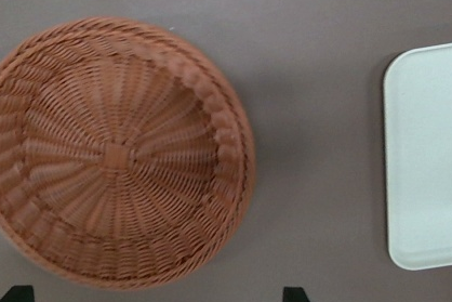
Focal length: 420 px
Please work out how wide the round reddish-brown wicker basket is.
28.7 centimeters
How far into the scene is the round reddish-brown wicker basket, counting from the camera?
47.3 centimeters
